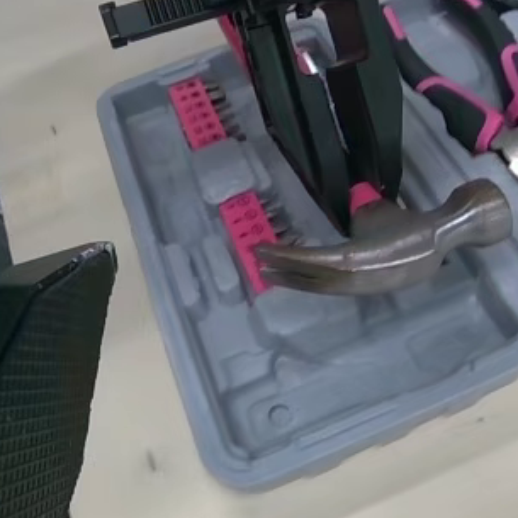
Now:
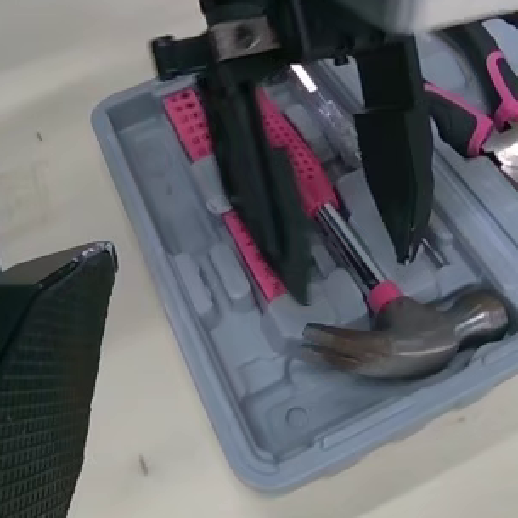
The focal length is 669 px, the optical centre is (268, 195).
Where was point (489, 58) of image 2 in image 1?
[505, 52]
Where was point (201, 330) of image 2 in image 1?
[186, 321]
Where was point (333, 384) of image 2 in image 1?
[318, 384]
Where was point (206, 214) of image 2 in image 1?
[203, 205]
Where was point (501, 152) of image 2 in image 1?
[510, 149]
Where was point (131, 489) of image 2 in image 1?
[109, 479]
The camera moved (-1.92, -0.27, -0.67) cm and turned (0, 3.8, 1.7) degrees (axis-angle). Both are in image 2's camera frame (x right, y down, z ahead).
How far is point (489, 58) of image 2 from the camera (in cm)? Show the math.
In image 1: (505, 52)
Lens distortion: small
With the camera's turn undone = (505, 52) rotated by (0, -3.8, -1.7) degrees = (452, 49)
Disparity in x = 452 − 489 = -37 px
Pixels from centre = 452 − 268 = 184 px
Depth = (focal length × move right − pixels from centre × move ahead) / disparity = (669 × (-1.92) − 184 × (-0.67)) / (-37) = (-1284.48 − (-123.28)) / (-37) = -1161.2 / (-37) = 31.4 cm
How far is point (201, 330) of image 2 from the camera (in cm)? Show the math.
In image 1: (186, 321)
Lens distortion: small
With the camera's turn undone = (186, 321) rotated by (0, -3.8, -1.7) degrees = (144, 325)
Disparity in x = 144 − 201 = -57 px
Pixels from centre = 144 − 268 = -124 px
Depth = (focal length × move right − pixels from centre × move ahead) / disparity = (669 × (-1.92) − (-124) × (-0.67)) / (-57) = (-1284.48 − 83.08) / (-57) = -1367.56 / (-57) = 24.0 cm
